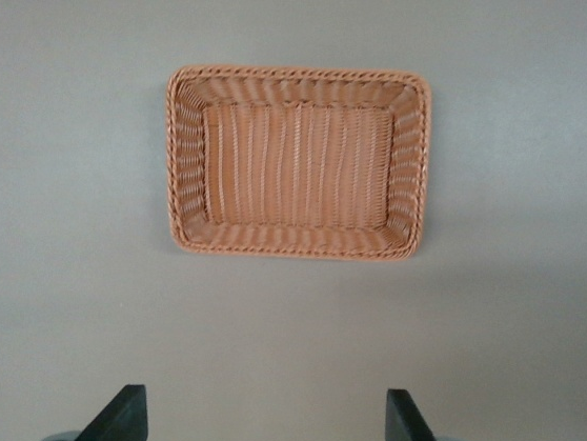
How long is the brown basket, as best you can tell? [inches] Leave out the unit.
13.5
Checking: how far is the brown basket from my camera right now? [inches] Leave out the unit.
23.5
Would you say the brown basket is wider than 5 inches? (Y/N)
Y.
